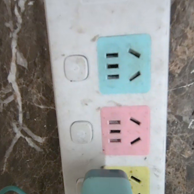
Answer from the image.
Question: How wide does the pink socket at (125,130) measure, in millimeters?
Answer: 33 millimeters or so.

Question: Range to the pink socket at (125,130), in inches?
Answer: I'd estimate 5.3 inches.

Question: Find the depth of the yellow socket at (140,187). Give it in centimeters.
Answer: Its depth is about 14.3 centimeters.

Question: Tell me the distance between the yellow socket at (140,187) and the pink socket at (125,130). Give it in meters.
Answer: Around 0.043 meters, point to point.

